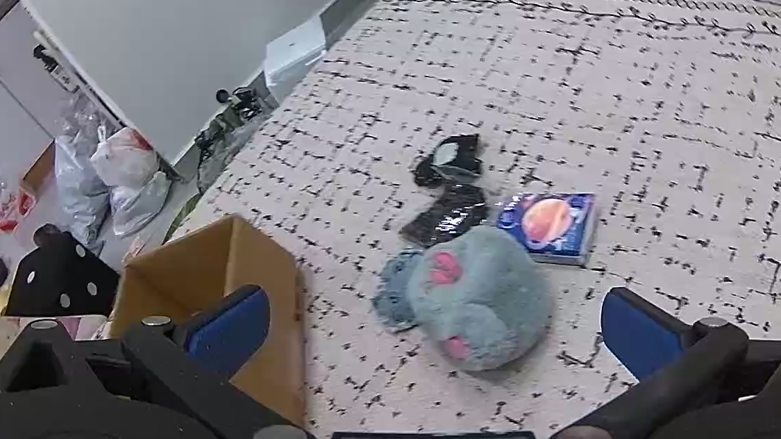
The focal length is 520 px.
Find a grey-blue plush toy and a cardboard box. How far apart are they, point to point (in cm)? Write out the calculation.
Grey-blue plush toy: pixel (478, 294), depth ≈ 28.4 cm
Cardboard box: pixel (181, 278), depth ≈ 42.9 cm
Gap across the image ≈ 25.9 cm
Depth gap = 42.9 - 28.4 = 14.5 cm
Straight-line distance = sqrt(gap across the image^2 + depth gap^2) = sqrt(25.9^2 + 14.5^2) = 29.7 cm
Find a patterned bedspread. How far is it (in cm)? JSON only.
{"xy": [775, 160], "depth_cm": 31.5}
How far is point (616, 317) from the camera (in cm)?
11.4
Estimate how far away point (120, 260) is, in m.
1.31
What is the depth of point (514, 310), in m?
0.28
